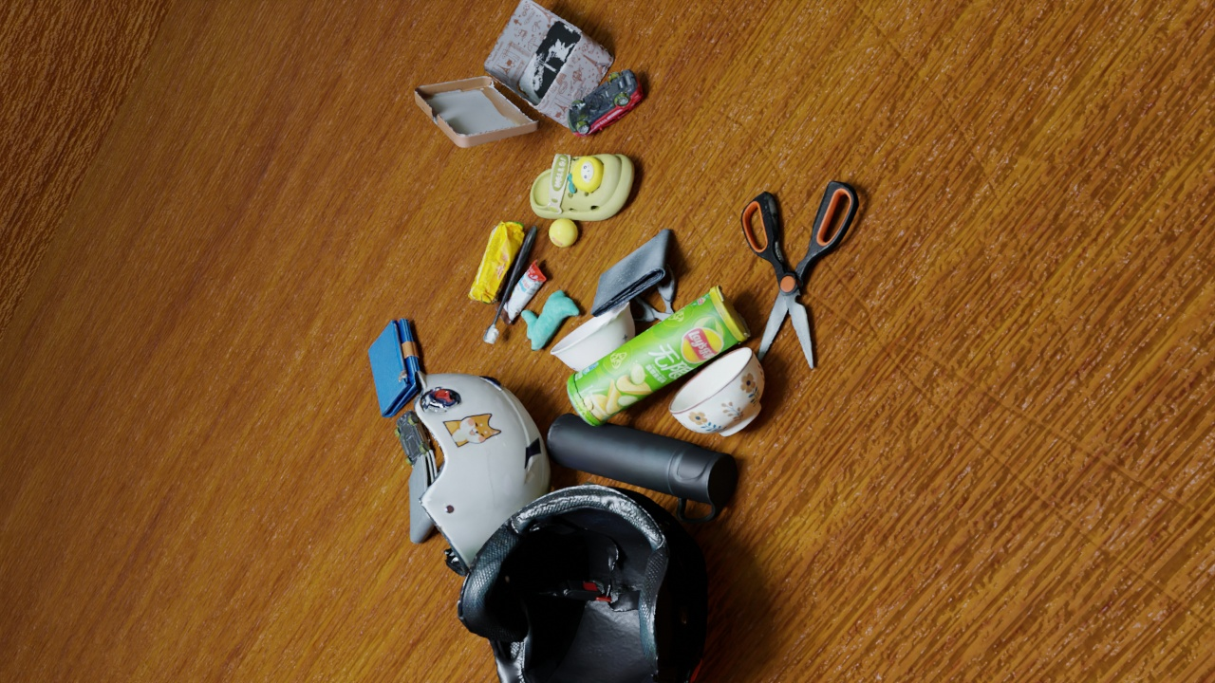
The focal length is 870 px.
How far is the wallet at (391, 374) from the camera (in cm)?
140.0
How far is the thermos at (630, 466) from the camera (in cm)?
103.2
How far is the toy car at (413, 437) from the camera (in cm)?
132.5
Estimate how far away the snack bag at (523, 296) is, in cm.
125.8
